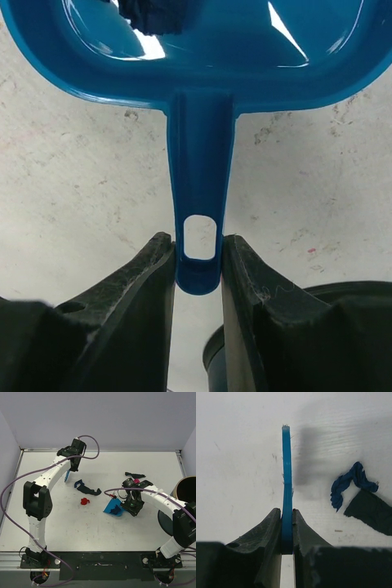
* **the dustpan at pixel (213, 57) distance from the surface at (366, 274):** 211 millimeters
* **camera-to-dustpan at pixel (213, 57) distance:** 119 millimeters
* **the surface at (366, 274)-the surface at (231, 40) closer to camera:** The surface at (231, 40)
